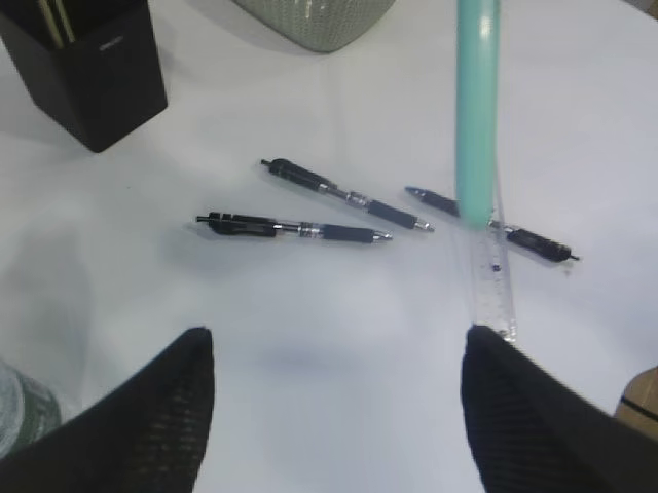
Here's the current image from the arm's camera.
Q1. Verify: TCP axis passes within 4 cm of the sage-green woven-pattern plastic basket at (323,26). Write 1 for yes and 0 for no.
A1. 0

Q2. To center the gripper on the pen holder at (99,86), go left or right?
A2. Left.

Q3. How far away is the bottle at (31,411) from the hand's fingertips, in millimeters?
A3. Approx. 183 mm.

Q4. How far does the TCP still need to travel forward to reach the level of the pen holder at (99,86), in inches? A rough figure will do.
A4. Approx. 10 in.

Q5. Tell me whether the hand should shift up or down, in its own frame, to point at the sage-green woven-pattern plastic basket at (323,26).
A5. Up.

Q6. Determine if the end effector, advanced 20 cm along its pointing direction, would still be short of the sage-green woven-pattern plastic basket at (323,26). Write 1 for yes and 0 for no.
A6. 1

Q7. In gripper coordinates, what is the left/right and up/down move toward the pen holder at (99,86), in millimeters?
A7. Left 160 mm / up 40 mm.

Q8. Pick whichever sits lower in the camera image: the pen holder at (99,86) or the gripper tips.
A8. The gripper tips.

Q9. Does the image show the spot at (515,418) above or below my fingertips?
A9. Below.

